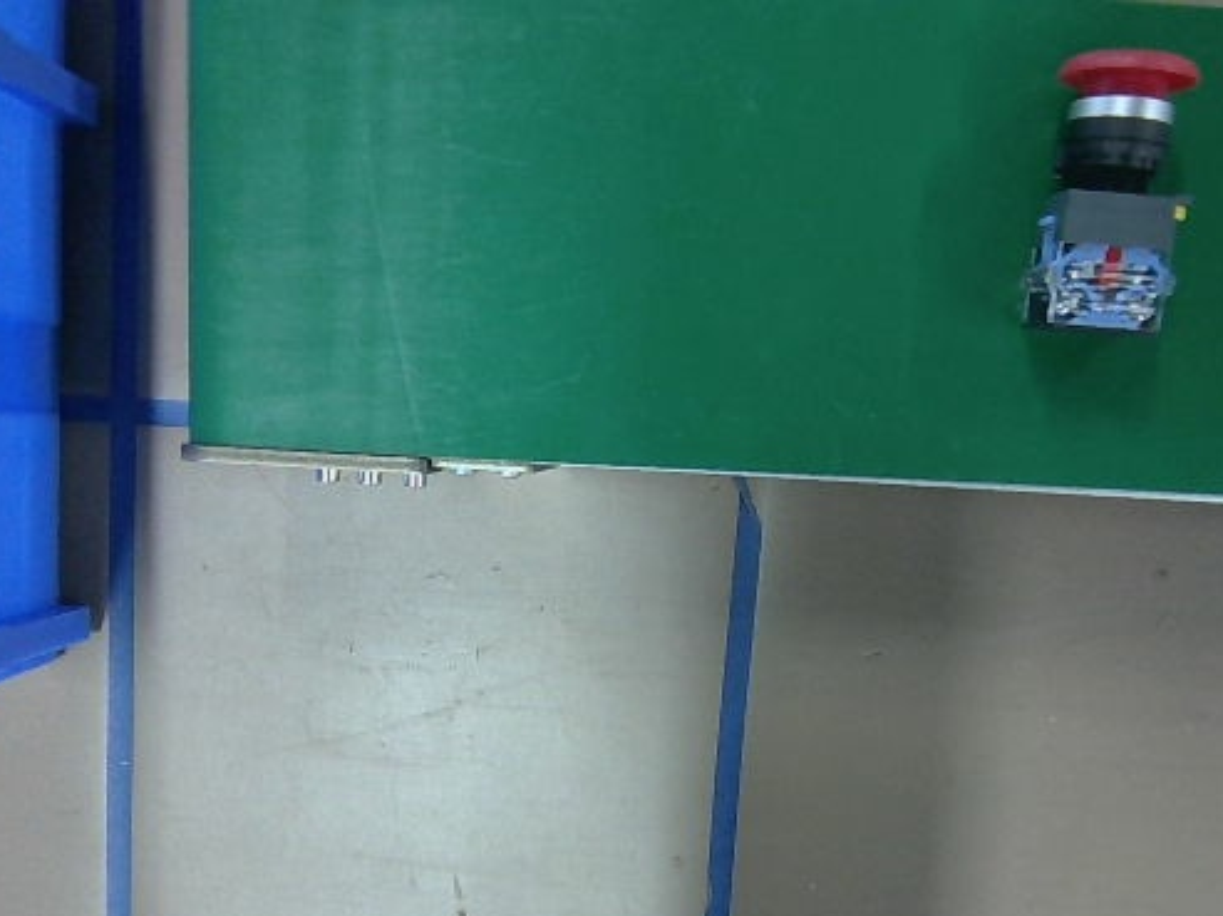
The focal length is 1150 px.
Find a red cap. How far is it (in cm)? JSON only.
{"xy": [1102, 73], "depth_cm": 33.3}
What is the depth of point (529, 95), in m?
0.352
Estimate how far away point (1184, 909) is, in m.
0.465
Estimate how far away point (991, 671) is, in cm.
45.1
